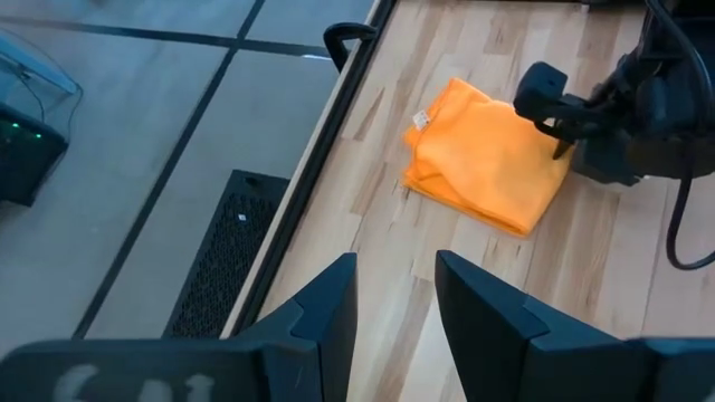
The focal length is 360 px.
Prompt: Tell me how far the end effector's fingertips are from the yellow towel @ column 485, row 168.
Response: Around 409 millimeters, I'd say.

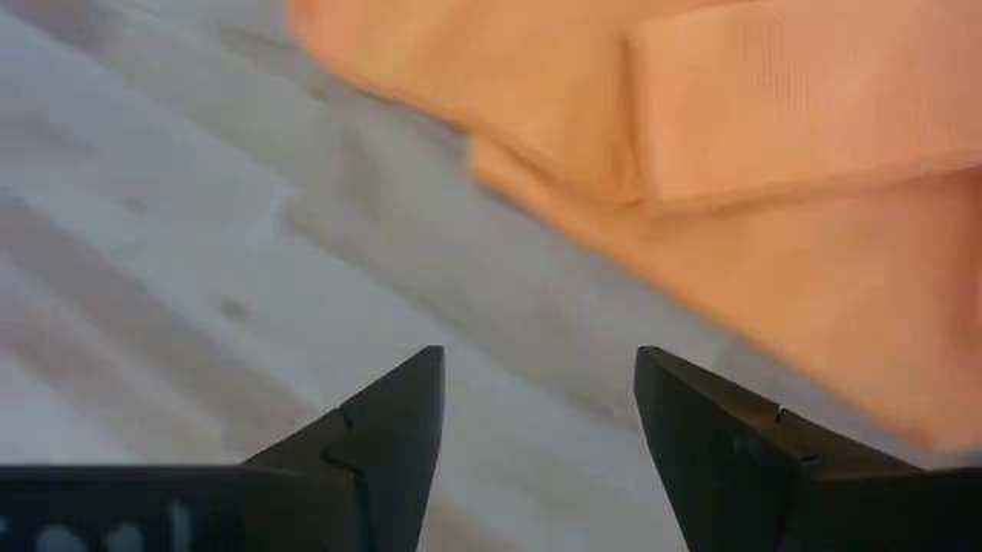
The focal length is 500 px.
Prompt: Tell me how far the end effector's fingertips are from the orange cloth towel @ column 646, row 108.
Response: Around 130 millimeters, I'd say.

